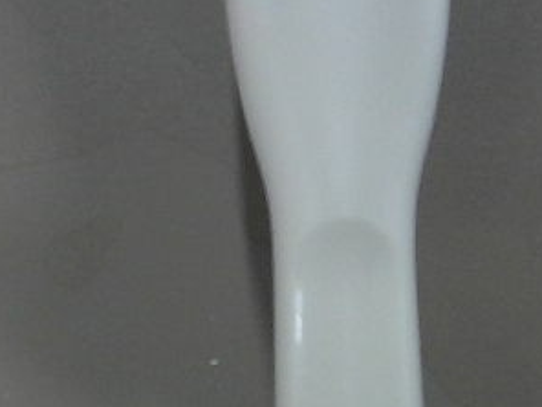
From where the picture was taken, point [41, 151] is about 8.2 in away.
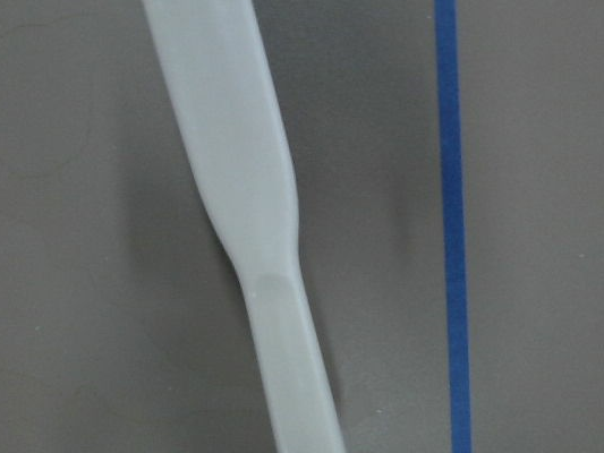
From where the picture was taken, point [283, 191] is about 7.8 in away.
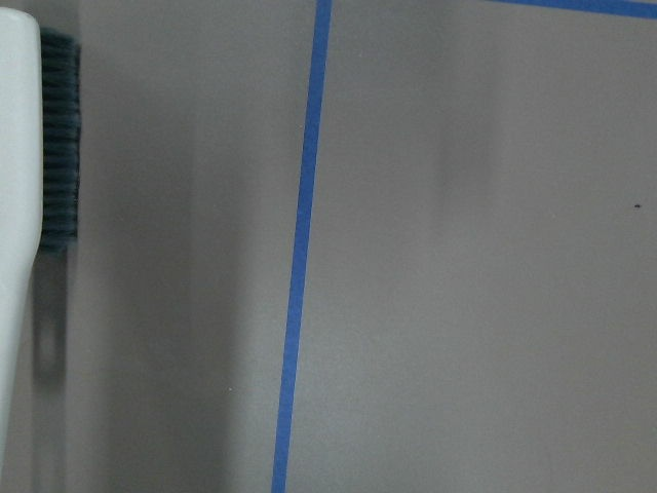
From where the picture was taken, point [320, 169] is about 12.8 in away.
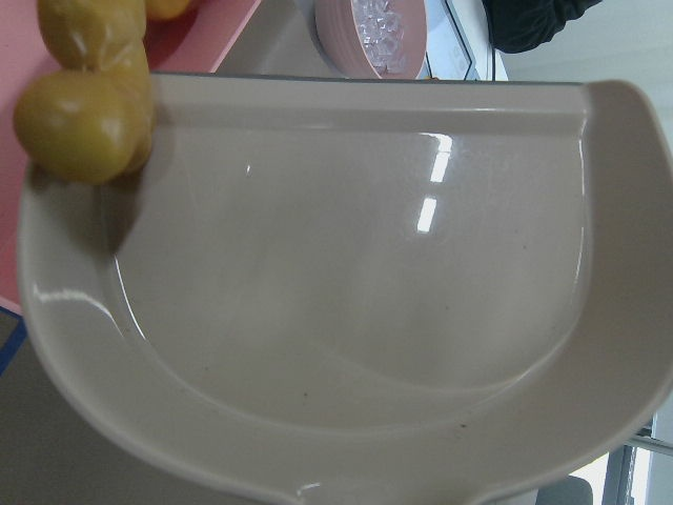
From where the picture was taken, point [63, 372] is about 6.4 in away.
